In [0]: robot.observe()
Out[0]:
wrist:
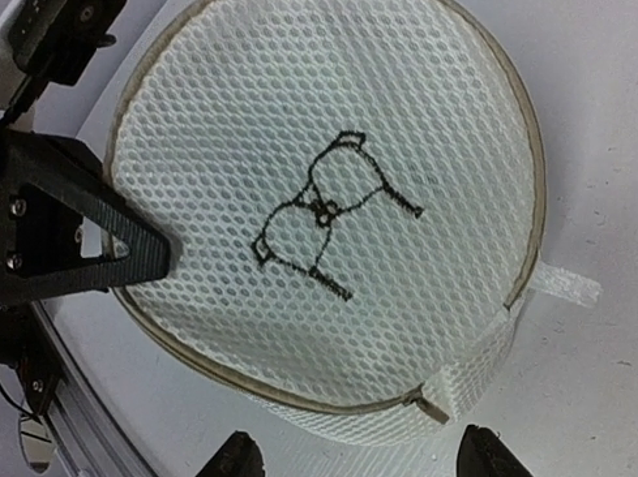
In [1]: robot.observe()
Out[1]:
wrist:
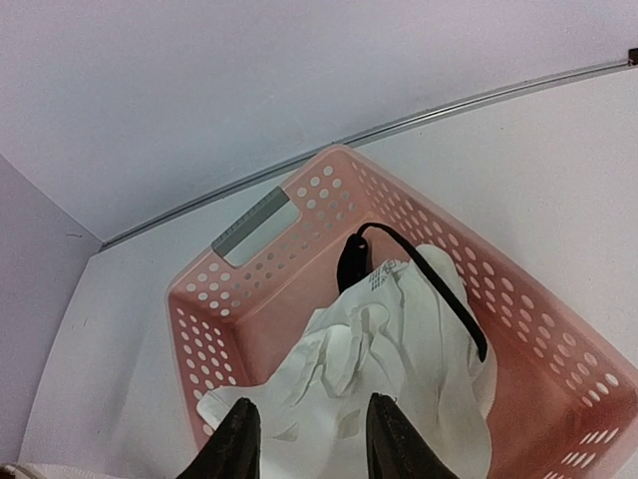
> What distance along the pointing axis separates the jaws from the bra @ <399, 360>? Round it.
4 cm
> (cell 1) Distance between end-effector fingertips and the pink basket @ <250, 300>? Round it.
25 cm
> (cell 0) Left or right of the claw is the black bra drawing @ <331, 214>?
left
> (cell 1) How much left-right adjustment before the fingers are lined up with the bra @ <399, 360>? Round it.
4 cm right
